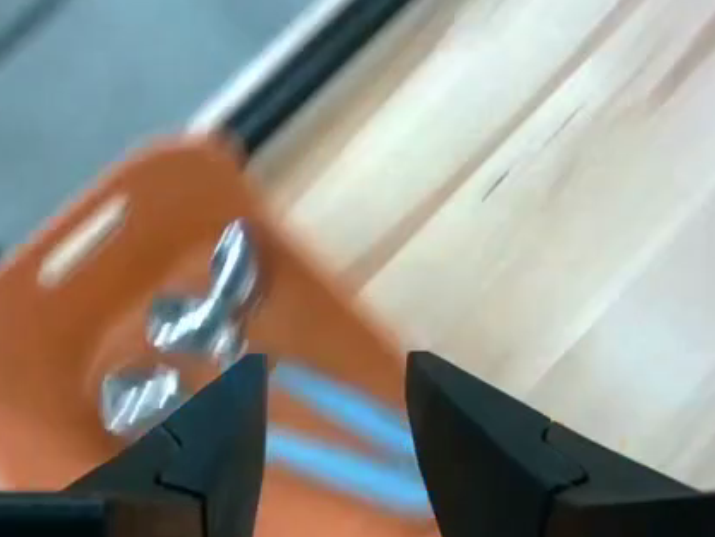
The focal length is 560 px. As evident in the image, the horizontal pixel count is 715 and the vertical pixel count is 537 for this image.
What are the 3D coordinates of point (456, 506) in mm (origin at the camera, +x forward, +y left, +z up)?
(84, -15, -36)

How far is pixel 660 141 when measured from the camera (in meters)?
0.281

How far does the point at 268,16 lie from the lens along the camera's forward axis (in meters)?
1.119

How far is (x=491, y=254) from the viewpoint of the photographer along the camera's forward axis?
10.63 inches

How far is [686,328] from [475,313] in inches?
3.45

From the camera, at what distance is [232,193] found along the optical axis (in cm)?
23.8

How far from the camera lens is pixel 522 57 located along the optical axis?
0.986 ft

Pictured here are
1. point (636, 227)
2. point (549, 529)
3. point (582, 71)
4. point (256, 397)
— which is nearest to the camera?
point (549, 529)

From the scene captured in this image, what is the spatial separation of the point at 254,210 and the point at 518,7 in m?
0.186

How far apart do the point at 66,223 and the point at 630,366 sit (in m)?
0.244

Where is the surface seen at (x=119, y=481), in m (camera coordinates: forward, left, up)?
(0.055, 0.025, -0.022)

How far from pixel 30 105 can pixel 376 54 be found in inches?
44.51

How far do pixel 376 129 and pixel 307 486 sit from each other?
17.9 centimetres

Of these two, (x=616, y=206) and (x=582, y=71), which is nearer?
(x=616, y=206)

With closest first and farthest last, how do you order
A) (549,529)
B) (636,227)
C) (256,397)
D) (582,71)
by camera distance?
1. (549,529)
2. (256,397)
3. (636,227)
4. (582,71)

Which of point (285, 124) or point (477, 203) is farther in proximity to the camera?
point (285, 124)

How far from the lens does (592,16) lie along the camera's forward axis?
30.4 cm

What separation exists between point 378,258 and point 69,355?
0.150m

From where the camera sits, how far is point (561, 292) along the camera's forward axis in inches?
10.34

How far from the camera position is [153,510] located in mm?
39

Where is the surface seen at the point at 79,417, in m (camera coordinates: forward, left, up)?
(0.233, 0.124, -0.066)

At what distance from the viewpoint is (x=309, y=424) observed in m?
0.251

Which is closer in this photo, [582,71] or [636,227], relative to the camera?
[636,227]
